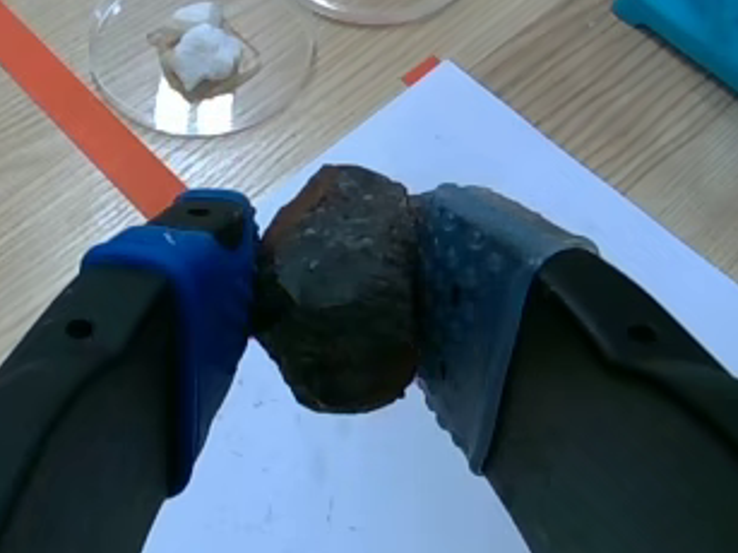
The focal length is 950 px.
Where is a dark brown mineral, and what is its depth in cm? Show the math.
Location: (335, 292)
Edges: (256, 289), (417, 289)
Apparent size = 417 - 256 = 161 px
Physical size ~ 2.1 cm
Depth = focal length * physical size / apparent size = 950 * 2.1 / 161 = 12.4 cm
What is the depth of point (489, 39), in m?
0.390
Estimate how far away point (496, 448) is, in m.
0.122
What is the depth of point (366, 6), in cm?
40.0
